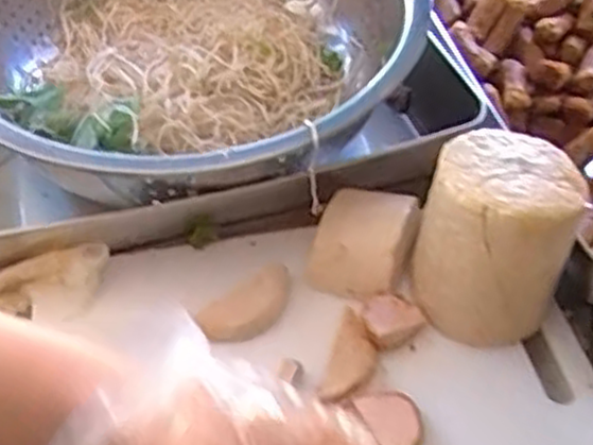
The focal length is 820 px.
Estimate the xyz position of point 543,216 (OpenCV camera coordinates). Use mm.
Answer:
(145, -4, 474)

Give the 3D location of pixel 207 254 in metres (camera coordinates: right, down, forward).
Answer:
(-0.063, 0.023, 0.589)

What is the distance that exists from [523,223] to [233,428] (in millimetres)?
242

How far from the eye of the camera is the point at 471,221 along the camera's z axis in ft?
1.580

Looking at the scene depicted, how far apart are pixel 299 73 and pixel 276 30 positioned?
40 mm

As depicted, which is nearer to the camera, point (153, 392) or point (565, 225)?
point (153, 392)

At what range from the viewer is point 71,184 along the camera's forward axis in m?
0.595

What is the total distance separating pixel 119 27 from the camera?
72.6 cm

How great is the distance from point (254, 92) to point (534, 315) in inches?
11.21

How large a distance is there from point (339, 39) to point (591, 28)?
0.226 meters

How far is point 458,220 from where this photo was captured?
1.606 feet

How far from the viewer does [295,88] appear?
67.7 centimetres

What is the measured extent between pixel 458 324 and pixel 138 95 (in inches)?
11.90

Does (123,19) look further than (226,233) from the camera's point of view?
Yes

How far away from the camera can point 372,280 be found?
0.554 metres

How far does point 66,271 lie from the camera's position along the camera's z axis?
0.558m

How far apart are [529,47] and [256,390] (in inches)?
20.06

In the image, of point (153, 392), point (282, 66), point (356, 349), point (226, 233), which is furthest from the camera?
point (282, 66)

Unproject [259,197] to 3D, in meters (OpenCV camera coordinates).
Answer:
(-0.026, -0.018, 0.588)

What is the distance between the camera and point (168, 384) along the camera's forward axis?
1.036ft

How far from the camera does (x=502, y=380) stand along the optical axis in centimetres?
52.5

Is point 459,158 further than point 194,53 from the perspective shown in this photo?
No

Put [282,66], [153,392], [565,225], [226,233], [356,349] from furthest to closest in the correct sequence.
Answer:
[282,66] → [226,233] → [356,349] → [565,225] → [153,392]
